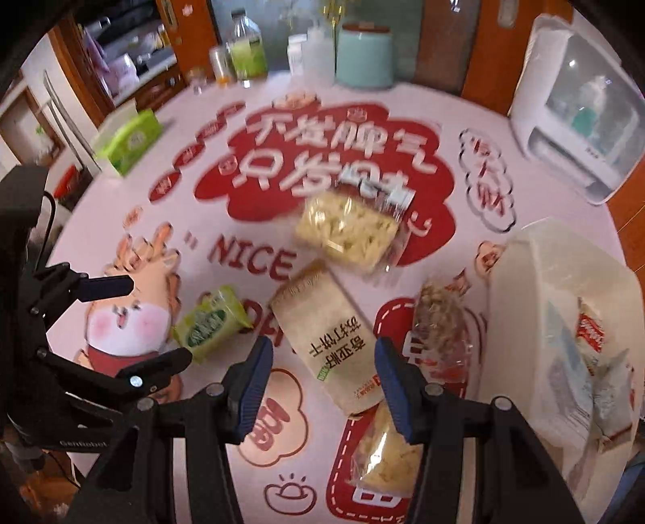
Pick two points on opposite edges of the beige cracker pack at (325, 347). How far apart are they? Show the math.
True span ≈ 5.7 cm
Edge pixels: (304, 363), (363, 319)
Apparent span = √((363 − 304)² + (363 − 319)²) = 74 px
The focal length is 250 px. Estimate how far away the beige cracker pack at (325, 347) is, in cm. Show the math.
Distance from the camera = focal length × true span ÷ apparent span = 250 × 5.7 ÷ 74 = 19.3 cm
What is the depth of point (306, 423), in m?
0.170
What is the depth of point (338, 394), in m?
0.166
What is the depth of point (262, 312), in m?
0.207
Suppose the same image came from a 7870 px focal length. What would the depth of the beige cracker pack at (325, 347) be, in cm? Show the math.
Distance from the camera = focal length × true span ÷ apparent span = 7870 × 5.7 ÷ 74 = 606.2 cm
